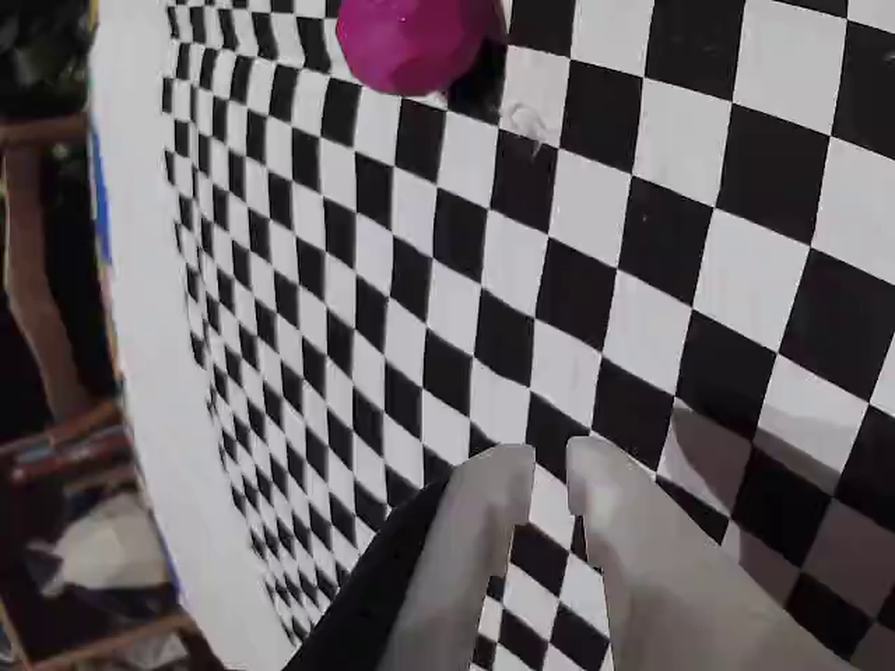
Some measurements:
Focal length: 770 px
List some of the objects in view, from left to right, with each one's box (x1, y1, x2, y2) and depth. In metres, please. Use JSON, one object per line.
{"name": "wooden shelf", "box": [0, 112, 88, 148], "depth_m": 0.681}
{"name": "wooden shelf", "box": [0, 398, 122, 459], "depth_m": 0.744}
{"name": "wooden shelf", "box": [29, 611, 196, 671], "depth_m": 1.305}
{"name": "white cloth", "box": [45, 493, 169, 594], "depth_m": 1.219}
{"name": "wooden shelf", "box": [64, 464, 138, 495], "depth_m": 1.391}
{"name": "magenta faceted ball", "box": [337, 0, 495, 95], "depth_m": 0.148}

